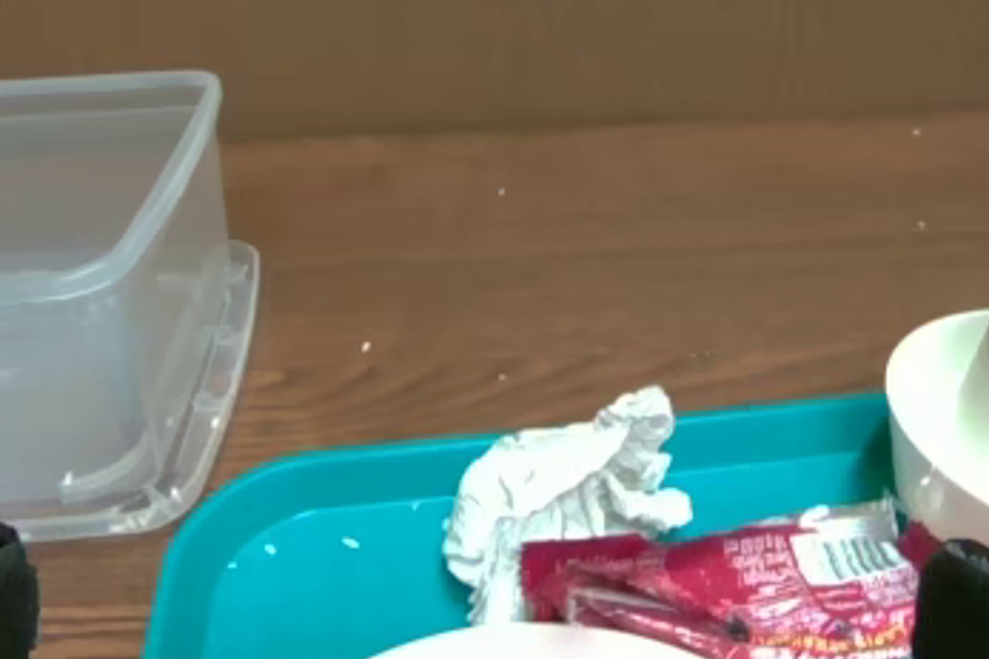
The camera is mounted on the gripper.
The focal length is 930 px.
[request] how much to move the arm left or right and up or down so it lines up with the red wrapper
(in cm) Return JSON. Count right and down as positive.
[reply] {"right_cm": 8.9, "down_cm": 14.0}
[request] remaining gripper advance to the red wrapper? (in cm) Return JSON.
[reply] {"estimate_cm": 12.8}
